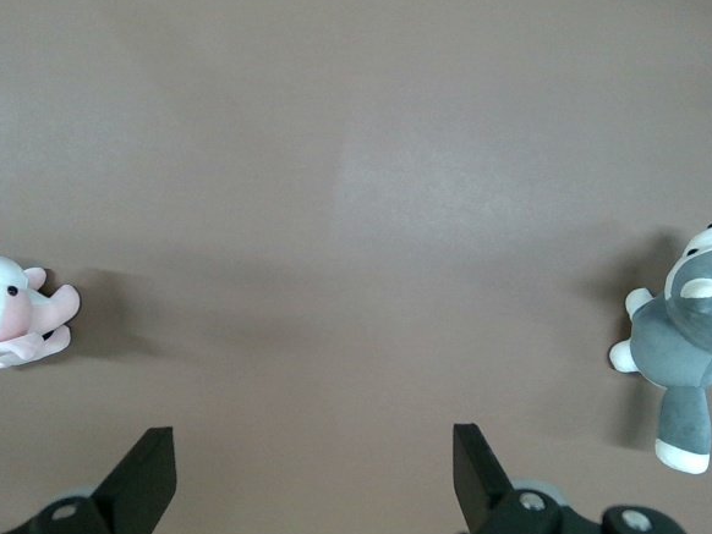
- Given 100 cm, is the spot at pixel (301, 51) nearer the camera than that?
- Yes.
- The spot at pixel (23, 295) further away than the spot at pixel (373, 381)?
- No.
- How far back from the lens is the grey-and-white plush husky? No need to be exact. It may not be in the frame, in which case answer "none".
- 54 cm.
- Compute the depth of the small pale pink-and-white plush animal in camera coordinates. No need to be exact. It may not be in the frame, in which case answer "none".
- 49 cm.
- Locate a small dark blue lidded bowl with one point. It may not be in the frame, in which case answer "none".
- none
